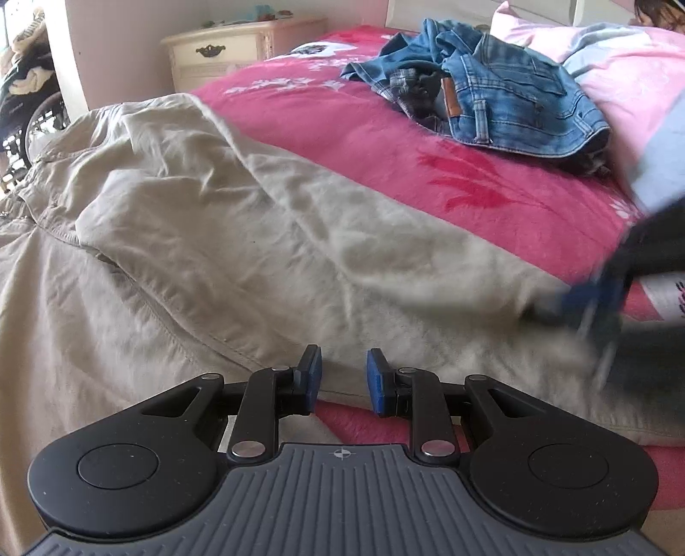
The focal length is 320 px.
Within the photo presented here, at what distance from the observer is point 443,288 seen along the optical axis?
177 millimetres

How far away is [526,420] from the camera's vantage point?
6.4 cm

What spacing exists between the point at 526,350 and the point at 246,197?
21.4 cm

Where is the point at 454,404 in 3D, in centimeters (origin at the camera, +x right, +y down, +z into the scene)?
(3.2, 3.7, 8.6)

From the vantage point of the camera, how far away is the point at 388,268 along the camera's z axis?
0.630ft

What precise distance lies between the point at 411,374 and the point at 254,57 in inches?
43.62

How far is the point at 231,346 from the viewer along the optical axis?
14.9 cm

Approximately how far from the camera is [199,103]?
0.932ft

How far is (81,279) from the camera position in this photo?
164mm

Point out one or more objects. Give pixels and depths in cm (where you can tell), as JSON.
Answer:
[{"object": "pink pillow", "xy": [621, 64]}, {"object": "wheel", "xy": [39, 124]}, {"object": "cream nightstand", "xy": [223, 51], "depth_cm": 84.2}, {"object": "pink bedspread", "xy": [385, 141], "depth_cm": 31.7}]

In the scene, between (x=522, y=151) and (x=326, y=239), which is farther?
(x=522, y=151)

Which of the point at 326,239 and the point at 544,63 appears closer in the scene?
the point at 326,239

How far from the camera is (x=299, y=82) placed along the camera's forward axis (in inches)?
17.10

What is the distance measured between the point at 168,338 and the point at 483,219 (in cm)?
24.0

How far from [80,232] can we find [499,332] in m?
0.267

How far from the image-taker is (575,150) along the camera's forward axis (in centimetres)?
27.2

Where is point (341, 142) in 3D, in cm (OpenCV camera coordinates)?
(-0.4, -14.0, 31.0)
